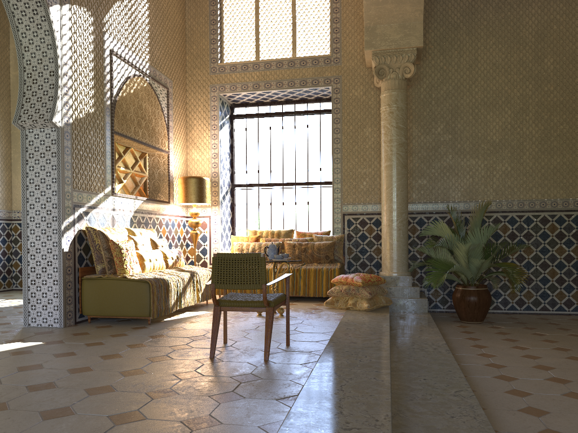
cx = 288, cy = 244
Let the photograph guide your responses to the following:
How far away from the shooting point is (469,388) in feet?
16.8

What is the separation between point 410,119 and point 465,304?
4449 millimetres

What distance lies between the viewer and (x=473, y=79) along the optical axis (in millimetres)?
11256

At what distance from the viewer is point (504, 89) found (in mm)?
11136

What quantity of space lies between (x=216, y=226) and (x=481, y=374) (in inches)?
306

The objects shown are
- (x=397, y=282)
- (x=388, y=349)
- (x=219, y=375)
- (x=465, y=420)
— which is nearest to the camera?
(x=465, y=420)

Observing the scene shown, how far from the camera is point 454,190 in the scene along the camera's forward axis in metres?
11.4

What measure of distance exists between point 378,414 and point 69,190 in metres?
6.21

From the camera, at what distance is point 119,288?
313 inches

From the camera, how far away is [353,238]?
11823 mm

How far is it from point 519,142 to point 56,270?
9705 mm

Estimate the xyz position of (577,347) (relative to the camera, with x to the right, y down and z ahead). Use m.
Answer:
(4.49, 1.61, 7.77)

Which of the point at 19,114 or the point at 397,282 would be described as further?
the point at 397,282

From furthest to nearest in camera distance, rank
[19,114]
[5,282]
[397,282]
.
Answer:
[5,282]
[397,282]
[19,114]

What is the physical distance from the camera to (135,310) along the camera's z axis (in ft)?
25.9

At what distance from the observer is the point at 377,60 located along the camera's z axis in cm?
1065

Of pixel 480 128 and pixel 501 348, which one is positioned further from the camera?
pixel 480 128

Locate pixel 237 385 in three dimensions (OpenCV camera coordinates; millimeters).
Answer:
(-474, 1315, 4638)

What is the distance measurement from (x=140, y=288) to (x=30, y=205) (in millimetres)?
2147

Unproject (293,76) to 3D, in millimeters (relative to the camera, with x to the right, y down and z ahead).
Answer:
(116, -4042, 12051)

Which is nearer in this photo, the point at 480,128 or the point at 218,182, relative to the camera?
the point at 480,128

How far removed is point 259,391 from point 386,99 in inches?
318

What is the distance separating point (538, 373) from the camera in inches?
248
